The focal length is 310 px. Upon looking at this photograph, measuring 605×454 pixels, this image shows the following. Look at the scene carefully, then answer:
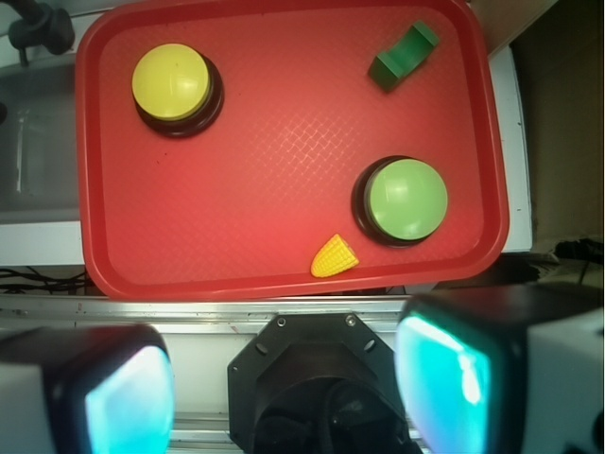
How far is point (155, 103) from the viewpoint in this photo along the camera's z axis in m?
0.274

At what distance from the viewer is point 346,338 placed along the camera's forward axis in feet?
0.903

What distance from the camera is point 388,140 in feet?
1.006

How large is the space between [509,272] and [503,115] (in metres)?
0.169

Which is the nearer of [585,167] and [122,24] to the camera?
[585,167]

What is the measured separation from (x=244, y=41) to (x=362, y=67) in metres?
0.122

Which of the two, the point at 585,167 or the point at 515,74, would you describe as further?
the point at 515,74

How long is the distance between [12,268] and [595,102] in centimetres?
58.7

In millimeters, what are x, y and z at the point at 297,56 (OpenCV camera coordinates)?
(10, -176, 307)

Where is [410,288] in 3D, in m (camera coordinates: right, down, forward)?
(0.122, 0.056, 0.306)

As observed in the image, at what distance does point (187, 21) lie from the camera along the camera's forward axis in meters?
0.305

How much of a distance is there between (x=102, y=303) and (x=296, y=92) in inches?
11.00

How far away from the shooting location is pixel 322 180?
0.304m

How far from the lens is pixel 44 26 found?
0.896 feet

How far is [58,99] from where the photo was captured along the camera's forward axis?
30.8 centimetres

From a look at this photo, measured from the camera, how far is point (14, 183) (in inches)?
12.03

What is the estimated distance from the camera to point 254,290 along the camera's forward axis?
11.32 inches

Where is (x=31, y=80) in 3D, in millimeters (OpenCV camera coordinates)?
(-278, -164, 309)

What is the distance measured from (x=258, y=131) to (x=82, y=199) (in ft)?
0.587

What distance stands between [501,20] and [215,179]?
0.321 metres
